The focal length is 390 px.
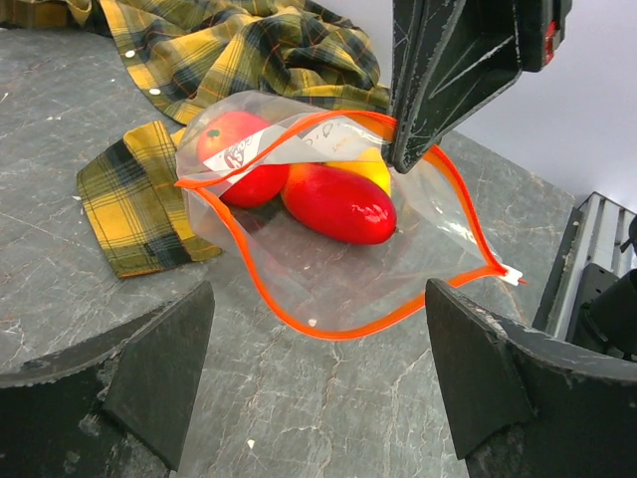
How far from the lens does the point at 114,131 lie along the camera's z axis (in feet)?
1.324

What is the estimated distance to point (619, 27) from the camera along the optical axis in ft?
1.624

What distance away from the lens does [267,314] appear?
0.970ft

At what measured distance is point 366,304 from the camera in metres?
0.327

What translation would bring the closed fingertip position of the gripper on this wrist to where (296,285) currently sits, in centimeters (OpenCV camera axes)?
(-2.1, 2.0, 17.3)

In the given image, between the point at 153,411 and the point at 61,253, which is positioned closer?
the point at 153,411

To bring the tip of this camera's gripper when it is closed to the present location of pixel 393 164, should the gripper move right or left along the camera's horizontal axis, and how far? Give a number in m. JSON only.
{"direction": "right", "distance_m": 0.037}

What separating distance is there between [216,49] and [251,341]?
392mm

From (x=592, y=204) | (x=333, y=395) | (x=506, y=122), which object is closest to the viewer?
(x=333, y=395)

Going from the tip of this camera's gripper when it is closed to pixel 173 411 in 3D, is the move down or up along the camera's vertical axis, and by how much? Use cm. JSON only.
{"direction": "down", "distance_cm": 3.0}

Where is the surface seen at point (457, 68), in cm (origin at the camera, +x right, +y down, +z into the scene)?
(6.4, -8.2, 18.6)

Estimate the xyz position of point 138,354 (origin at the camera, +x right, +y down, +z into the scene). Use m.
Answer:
(-0.043, 0.027, 0.089)

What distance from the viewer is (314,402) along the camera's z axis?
25.7 centimetres

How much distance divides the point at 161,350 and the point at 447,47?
169mm

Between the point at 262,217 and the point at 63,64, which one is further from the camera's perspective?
the point at 63,64

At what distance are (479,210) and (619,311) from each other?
0.186 meters

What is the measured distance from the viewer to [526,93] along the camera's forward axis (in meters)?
0.584

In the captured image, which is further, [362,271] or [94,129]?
[94,129]

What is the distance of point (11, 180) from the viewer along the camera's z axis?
0.323 m

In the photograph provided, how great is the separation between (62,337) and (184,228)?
4.67 inches

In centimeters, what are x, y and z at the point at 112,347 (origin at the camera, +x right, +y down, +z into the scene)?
(-4.8, 2.4, 8.7)

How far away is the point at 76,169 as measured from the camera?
351 mm

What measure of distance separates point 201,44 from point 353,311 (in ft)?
1.297

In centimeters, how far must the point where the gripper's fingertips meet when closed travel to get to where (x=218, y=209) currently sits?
7.4

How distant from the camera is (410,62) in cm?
17.8

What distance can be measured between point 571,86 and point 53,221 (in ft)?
2.142

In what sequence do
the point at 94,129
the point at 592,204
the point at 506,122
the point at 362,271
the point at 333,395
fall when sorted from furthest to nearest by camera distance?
1. the point at 506,122
2. the point at 592,204
3. the point at 94,129
4. the point at 362,271
5. the point at 333,395
